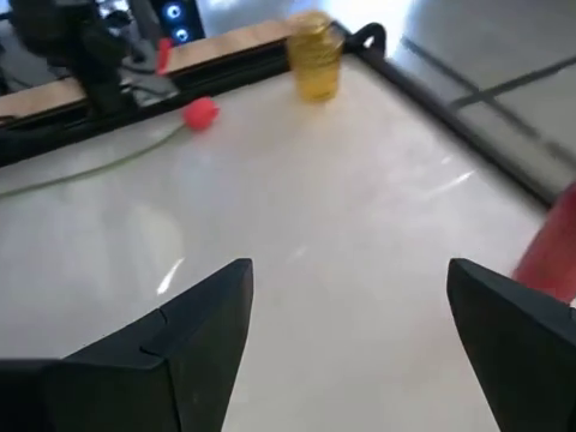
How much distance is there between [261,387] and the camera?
0.311 m

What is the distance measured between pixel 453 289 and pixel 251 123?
18.68 inches

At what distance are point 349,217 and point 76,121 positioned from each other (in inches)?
16.37

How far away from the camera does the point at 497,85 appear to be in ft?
6.297

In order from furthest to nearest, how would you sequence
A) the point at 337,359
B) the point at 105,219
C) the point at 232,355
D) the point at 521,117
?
the point at 521,117, the point at 105,219, the point at 337,359, the point at 232,355

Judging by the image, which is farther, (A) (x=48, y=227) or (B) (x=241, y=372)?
(A) (x=48, y=227)

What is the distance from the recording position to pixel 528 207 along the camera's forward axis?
1.273 feet

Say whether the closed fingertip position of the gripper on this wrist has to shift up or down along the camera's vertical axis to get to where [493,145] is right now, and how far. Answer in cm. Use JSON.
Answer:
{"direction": "up", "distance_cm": 10.2}

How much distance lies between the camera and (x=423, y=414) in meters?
0.281

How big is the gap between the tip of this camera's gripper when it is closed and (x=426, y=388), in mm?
234

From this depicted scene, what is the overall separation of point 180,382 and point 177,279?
1.116 feet

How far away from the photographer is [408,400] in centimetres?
28.8

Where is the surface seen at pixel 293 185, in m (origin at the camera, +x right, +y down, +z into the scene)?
(0.007, -0.036, 0.452)

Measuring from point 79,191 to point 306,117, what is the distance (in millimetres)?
299

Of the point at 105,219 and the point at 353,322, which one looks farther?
the point at 105,219

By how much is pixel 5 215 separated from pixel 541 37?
2735 millimetres

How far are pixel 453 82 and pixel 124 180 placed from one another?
195.1 cm

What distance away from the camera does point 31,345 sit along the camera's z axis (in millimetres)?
363

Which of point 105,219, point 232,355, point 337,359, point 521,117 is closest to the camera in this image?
point 232,355

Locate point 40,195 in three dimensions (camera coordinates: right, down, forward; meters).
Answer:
(-0.298, -0.026, 0.497)

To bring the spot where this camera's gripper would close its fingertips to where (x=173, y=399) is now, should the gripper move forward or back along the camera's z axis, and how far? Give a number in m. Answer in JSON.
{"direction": "back", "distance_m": 0.047}

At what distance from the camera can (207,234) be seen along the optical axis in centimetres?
42.1

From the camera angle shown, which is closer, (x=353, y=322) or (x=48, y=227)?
(x=353, y=322)

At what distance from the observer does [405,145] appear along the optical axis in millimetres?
473

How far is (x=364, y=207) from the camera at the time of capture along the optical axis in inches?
16.45

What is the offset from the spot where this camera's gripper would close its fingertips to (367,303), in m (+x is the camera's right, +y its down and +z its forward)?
(0.051, 0.061, 0.237)

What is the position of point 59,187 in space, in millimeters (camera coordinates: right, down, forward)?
(-278, -35, 501)
